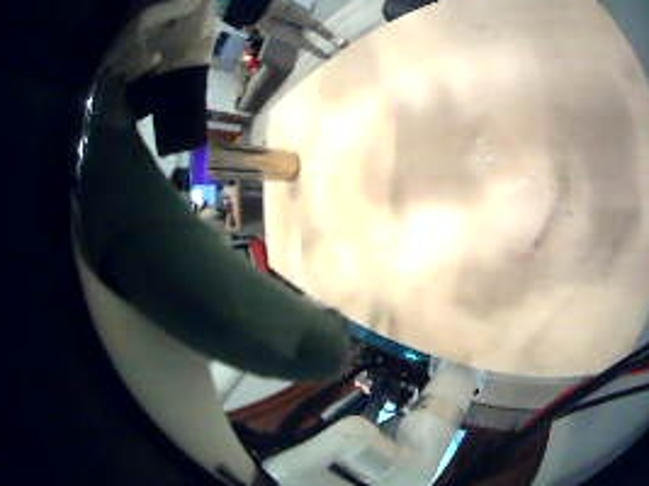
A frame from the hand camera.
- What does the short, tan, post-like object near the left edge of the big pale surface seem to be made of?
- It looks like it could be made of wood or cardboard, though the image is too blurry to be certain.
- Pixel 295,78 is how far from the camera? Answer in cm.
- 203.9 centimeters
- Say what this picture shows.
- A distorted, blurry wide-angle view shows a large pale, shiny surface on the right, a long dark green shape on the left, and a cluttered indoor space behind them.
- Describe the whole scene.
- The view is strongly curved, with black at the left edge and a large, bright cream-colored surface filling much of the right side. A long dark green shape reaches in from the left, and a cluttered room with a glowing blue-purple area can be seen beyond it. Near the bottom there are whitish parts, dark components with bluish highlights, and some dark and red cables.
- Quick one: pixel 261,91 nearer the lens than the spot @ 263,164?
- nope
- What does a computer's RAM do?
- It temporarily holds the data and programs the computer is currently using.
